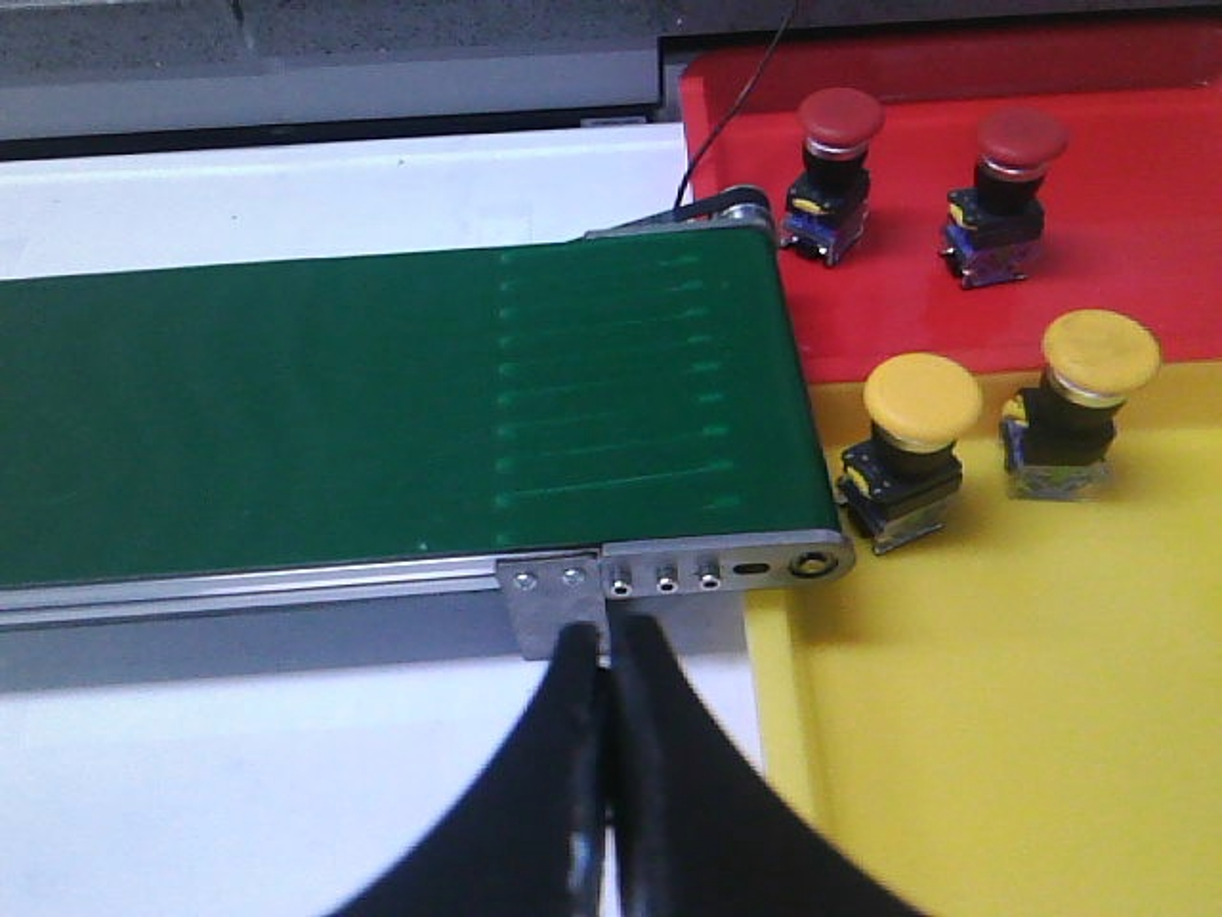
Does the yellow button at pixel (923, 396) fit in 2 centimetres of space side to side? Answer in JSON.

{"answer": false}

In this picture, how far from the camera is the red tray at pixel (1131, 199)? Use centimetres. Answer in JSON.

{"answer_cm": 48.4}

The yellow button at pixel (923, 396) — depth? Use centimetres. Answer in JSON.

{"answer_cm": 31.5}

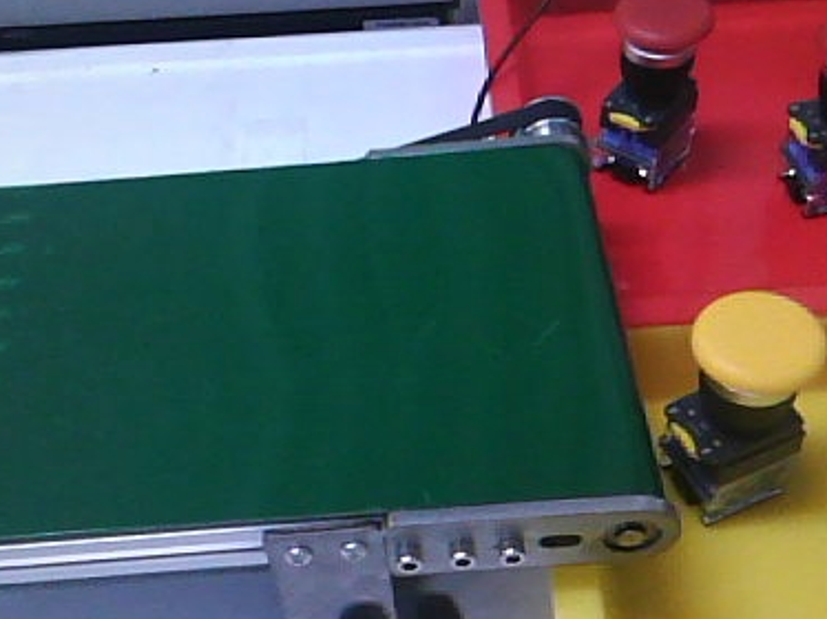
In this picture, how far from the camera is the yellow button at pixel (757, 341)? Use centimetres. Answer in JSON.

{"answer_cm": 31.5}

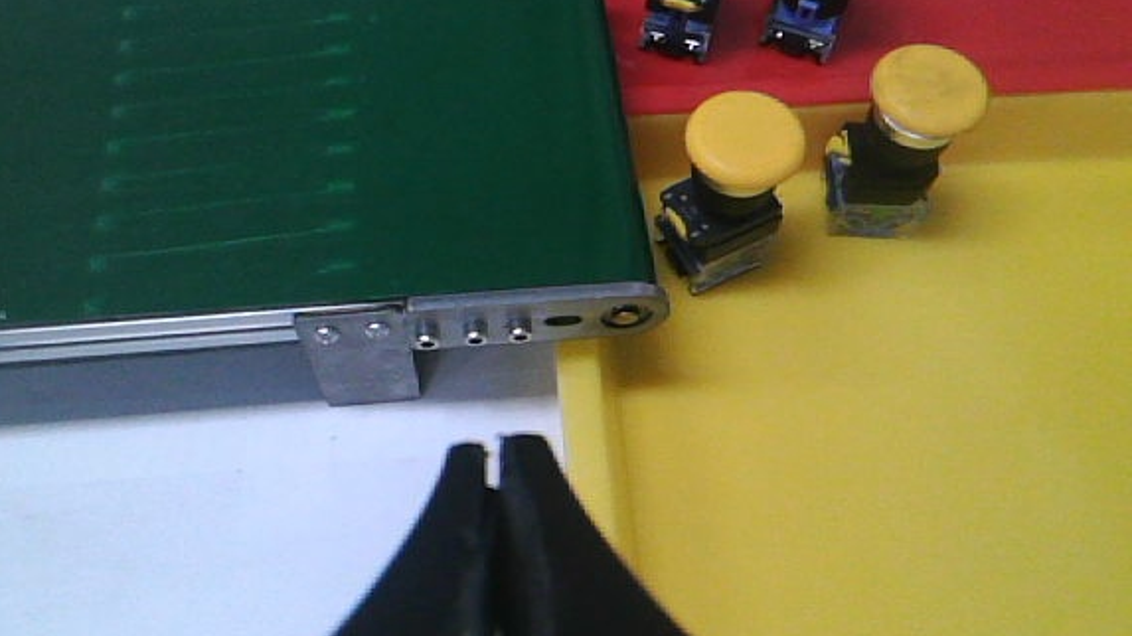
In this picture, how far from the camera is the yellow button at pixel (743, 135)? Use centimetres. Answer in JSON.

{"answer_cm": 31.0}

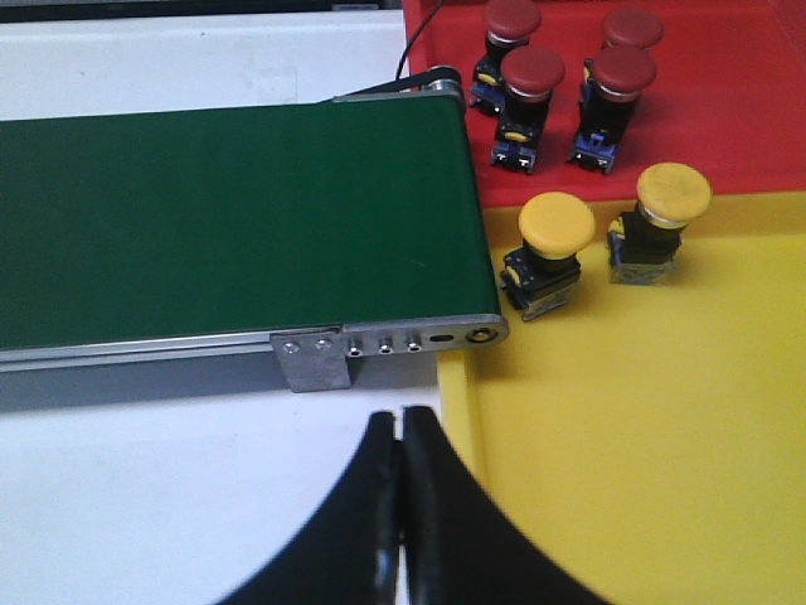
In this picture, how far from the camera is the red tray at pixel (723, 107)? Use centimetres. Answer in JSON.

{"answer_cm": 45.9}

